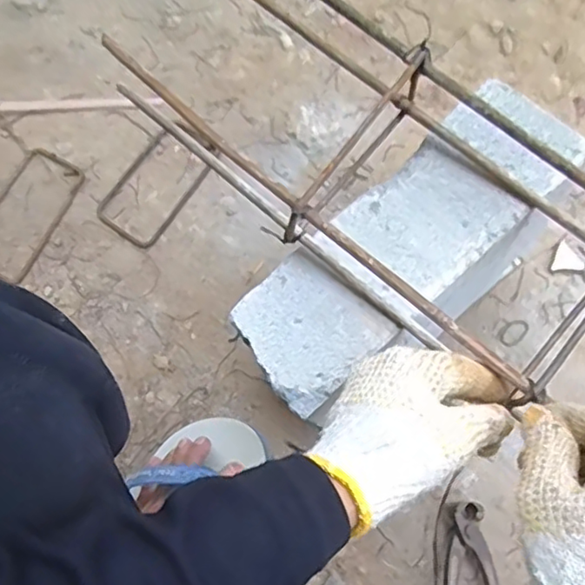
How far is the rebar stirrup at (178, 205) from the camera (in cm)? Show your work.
Endpoints: (166, 132), (97, 219)
Actual span ≈ 12.0 cm
Span in pixels = √((166 - 97)² + (219 - 132)²) = 111 px
Focal length ≈ 610 px
Depth = focal length × actual span / span in pixels = 610 × 12.0 / 111 = 65.9 cm
